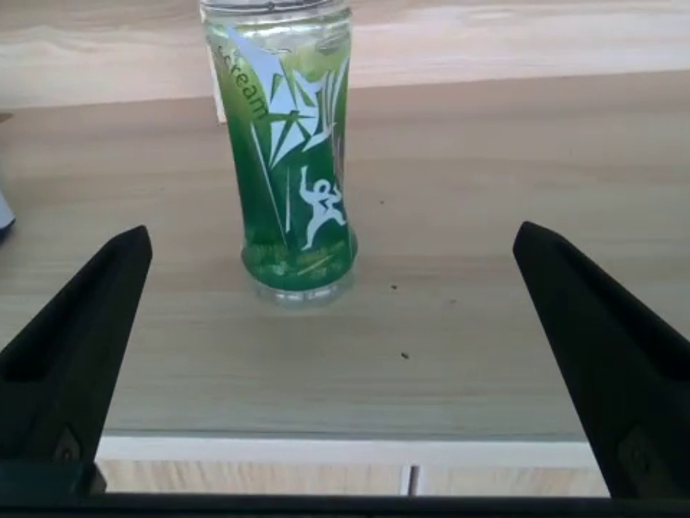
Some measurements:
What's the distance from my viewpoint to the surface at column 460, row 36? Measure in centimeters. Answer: 53.0 centimeters
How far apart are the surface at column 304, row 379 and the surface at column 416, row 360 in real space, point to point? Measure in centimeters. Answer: 5.4 centimeters
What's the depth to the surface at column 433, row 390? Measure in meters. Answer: 0.215 meters
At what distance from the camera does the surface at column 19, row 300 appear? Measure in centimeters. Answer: 26.8 centimeters
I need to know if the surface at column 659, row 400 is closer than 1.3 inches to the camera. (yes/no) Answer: no
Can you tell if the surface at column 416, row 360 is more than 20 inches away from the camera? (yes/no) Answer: no
